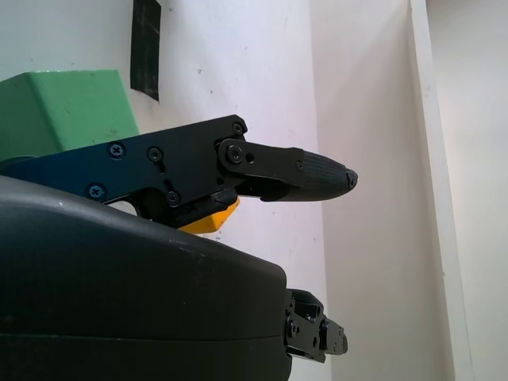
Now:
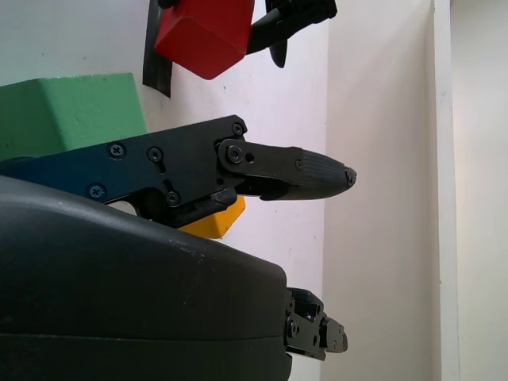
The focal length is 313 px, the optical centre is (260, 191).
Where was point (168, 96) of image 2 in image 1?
[157, 99]
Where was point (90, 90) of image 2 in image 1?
[78, 85]
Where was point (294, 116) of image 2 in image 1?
[283, 119]
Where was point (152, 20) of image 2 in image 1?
[136, 27]
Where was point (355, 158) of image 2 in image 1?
[348, 159]
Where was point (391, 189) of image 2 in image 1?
[387, 186]
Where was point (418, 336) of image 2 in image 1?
[427, 332]
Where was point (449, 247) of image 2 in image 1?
[449, 238]
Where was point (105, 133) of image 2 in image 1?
[95, 125]
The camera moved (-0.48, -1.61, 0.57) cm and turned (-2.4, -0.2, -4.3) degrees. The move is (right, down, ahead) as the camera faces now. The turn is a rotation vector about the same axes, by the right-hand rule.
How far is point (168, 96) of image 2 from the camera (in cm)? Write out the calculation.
Match in image 1: (157, 99)
Lens distortion: small
With the camera's turn undone = (157, 99) rotated by (2.4, 0.2, 4.3) degrees = (165, 77)
Disparity in y = 77 - 96 = -19 px
Pixels from centre = 77 - 191 = -114 px
Depth = (focal length · move down - pixels from centre · move ahead) / disparity = (313 · (-1.61) - (-114) · 0.57) / (-19) = (-503.93 - (-64.98)) / (-19) = -438.95 / (-19) = 23.1 cm
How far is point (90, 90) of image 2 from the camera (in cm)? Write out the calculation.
Match in image 1: (78, 85)
Lens distortion: small
With the camera's turn undone = (78, 85) rotated by (2.4, 0.2, 4.3) degrees = (86, 57)
Disparity in y = 57 - 90 = -33 px
Pixels from centre = 57 - 191 = -134 px
Depth = (focal length · move down - pixels from centre · move ahead) / disparity = (313 · (-1.61) - (-134) · 0.57) / (-33) = (-503.93 - (-76.38)) / (-33) = -427.55 / (-33) = 13.0 cm
